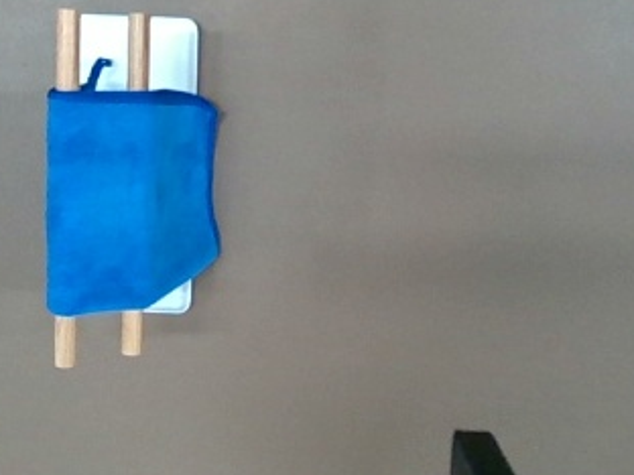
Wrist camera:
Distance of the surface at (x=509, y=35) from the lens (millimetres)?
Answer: 632 millimetres
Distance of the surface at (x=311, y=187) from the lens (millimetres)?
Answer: 649 millimetres
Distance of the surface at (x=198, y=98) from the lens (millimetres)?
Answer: 603 millimetres
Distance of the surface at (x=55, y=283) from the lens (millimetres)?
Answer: 519 millimetres
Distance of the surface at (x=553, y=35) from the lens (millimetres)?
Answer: 634 millimetres
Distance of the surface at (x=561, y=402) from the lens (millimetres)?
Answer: 698 millimetres
